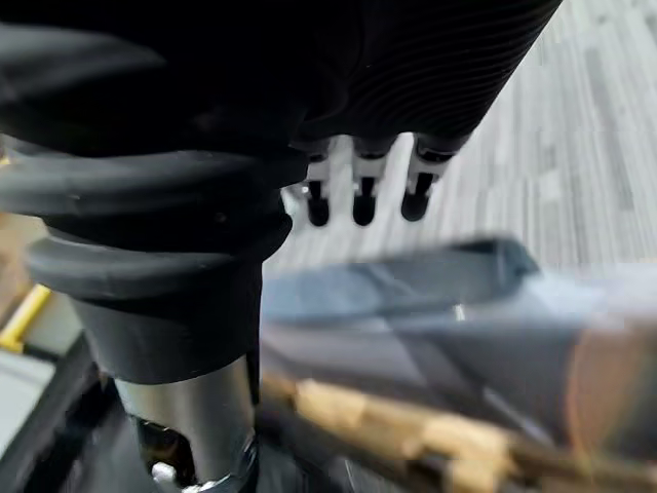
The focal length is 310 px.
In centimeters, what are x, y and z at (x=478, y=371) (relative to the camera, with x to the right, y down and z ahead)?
(8.4, 5.9, 16.5)

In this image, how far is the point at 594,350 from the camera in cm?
17.9

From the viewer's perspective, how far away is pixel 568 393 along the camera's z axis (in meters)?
0.145

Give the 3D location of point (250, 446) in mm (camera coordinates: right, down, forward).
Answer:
(-21, 56, 92)

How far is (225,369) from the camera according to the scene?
74 millimetres

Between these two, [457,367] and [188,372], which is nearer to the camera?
[188,372]

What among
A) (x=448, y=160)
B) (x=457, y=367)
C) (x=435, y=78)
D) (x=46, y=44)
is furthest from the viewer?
(x=457, y=367)

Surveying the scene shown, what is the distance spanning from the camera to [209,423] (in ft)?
0.257

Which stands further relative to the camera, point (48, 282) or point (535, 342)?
point (535, 342)

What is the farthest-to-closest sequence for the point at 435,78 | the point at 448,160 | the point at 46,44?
the point at 448,160 → the point at 435,78 → the point at 46,44

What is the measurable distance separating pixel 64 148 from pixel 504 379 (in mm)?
189

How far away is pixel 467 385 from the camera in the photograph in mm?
160

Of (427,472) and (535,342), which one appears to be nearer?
(427,472)

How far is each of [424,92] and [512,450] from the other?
132mm

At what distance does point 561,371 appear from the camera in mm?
155

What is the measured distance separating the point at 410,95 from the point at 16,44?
0.063 m

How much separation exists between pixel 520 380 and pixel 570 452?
3.4 cm

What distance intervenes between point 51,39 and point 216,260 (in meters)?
0.035

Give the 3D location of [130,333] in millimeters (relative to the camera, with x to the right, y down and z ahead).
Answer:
(-37, 14, 60)

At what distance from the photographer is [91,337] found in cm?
6.3

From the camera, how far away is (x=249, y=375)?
3.25 inches

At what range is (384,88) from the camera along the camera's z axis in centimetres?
6.2
